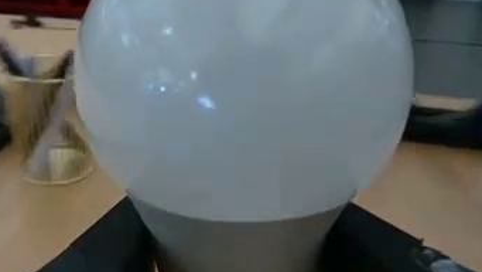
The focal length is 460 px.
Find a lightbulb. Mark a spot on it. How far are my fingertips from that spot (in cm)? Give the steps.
Where the fingertips would meet: at (235, 210), depth ≈ 11.0 cm
Lightbulb: at (243, 55), depth ≈ 5.9 cm
Ahead = object depth − fingertip depth = 5.9 − 11.0 = -5.1 cm
Right of the fingertips ≈ -0.4 cm
Down from the fingertips ≈ -2.9 cm
Total distance = √(ahead² + right² + down²) = √((-5.1)² + (-0.4)² + (-2.9)²) = 5.9 cm
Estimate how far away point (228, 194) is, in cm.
6.4
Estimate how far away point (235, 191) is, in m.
0.064
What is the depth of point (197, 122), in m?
0.061
